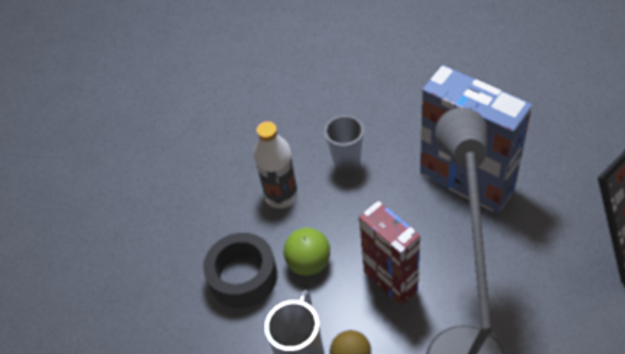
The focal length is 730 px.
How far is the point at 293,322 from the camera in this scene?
1099mm

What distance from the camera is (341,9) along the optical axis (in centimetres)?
157.9

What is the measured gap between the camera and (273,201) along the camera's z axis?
126.5 cm

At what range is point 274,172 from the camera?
1.197 metres

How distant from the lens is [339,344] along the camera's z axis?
1.052 m

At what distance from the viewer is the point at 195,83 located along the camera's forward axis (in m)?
1.483

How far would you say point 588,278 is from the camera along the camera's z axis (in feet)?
3.728

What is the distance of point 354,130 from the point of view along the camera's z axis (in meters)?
1.271

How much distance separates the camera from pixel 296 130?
138.2 centimetres
